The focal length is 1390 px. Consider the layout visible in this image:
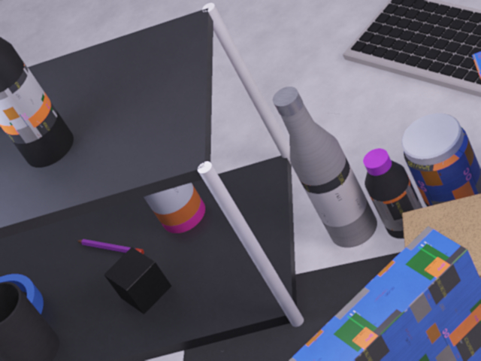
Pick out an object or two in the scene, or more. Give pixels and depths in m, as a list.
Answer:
- cube [137,280]: 1.670 m
- pencil [107,246]: 1.795 m

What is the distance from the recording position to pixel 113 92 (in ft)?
5.195

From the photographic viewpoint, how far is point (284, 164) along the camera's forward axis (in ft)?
5.837

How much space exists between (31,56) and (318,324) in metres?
0.822

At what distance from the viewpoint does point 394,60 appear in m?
1.831

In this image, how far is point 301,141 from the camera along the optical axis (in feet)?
5.095

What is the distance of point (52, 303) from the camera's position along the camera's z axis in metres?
1.775

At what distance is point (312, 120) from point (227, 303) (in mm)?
256

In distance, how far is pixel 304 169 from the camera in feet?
5.155

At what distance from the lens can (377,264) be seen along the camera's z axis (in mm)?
1625

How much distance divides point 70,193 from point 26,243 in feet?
1.320

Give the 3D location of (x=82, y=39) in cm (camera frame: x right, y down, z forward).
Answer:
(-24.8, -22.1, 217.8)

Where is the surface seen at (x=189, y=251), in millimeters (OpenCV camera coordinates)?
(-64, 89, 1740)

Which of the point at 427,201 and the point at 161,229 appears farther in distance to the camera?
the point at 161,229

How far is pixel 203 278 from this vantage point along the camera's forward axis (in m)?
1.699

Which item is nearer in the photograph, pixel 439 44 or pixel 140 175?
pixel 140 175

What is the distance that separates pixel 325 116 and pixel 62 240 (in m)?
0.386

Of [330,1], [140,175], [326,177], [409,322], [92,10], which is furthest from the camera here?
[92,10]
